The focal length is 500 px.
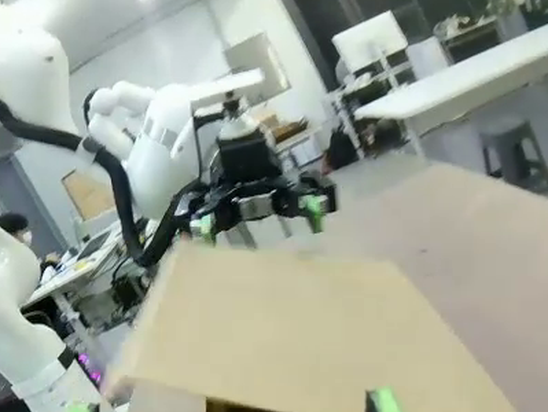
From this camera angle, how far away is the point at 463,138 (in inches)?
138.72

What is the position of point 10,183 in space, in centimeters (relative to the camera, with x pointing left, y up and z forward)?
(316.1, 33.9, 541.7)

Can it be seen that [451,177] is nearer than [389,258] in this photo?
No

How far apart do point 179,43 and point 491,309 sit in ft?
18.12

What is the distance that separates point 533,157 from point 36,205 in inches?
207.65

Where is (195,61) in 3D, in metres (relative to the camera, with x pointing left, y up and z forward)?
(0.862, 1.678, 5.511)

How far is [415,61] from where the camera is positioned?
14.704 feet

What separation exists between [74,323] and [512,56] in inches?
84.83

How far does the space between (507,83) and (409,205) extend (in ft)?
3.44

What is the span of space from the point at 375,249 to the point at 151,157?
32.8 cm

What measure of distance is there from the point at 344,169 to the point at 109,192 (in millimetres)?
2434

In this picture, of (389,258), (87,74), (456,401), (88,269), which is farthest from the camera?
(87,74)

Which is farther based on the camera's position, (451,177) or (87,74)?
(87,74)

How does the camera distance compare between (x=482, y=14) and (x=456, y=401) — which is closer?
(x=456, y=401)

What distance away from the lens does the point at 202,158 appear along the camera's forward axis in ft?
1.81

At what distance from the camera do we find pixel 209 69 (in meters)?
5.54

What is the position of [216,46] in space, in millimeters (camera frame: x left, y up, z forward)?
(622, 1847, 5497)

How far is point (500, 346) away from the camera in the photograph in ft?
1.25

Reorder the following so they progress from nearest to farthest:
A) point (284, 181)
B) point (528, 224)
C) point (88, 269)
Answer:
point (284, 181) → point (528, 224) → point (88, 269)

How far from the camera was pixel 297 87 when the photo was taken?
5.65 m

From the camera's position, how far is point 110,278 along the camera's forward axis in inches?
85.93

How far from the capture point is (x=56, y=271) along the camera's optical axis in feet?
7.72

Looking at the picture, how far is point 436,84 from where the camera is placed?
6.082 feet
